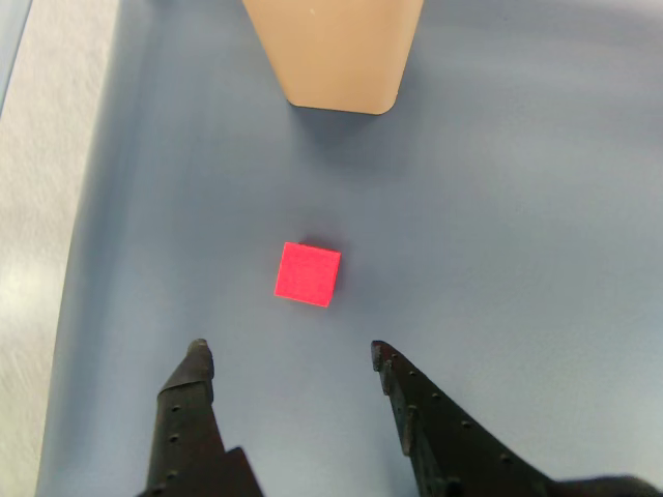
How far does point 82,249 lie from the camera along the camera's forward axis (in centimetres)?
20.5

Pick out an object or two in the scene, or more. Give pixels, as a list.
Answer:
- container [334,52]
- red cube [308,274]

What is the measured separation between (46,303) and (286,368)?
21.0cm

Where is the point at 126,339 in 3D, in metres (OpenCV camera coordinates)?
(-0.162, 0.074, 0.209)

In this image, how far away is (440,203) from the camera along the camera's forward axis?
193mm

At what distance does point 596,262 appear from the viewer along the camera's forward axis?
0.18 m

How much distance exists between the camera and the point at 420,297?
0.634 ft

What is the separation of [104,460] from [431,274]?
31.4cm

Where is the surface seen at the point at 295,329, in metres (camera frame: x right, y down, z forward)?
(-0.022, 0.063, 0.197)

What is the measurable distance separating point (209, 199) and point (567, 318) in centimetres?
28.4

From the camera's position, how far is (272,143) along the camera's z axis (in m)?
0.20

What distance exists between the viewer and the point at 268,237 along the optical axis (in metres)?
0.20

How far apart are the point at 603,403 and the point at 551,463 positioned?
62 millimetres

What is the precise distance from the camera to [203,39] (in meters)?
0.20

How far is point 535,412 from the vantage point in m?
0.19
